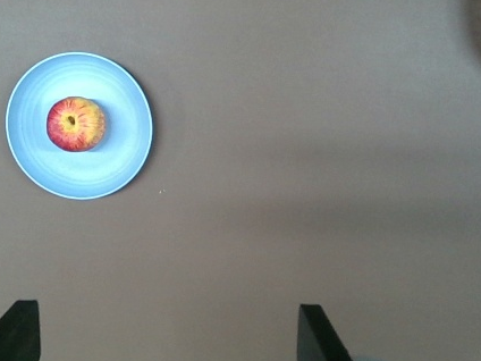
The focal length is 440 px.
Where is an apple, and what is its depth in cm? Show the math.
Pixel: (76, 118)
Edges: (47, 124), (104, 124)
Size in the image = 104 − 47 = 57 px
Real size ≈ 7.2 cm
Depth = focal length × real size / size in the image = 440 × 7.2 / 57 = 55.6 cm
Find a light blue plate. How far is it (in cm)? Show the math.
Pixel: (92, 174)
Edges: (79, 52), (79, 199)
Size in the image = 199 − 52 = 147 px
Real size ≈ 20.0 cm
Depth = focal length × real size / size in the image = 440 × 20.0 / 147 = 59.9 cm
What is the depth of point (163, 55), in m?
0.602
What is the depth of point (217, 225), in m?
0.640
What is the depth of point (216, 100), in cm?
61.1
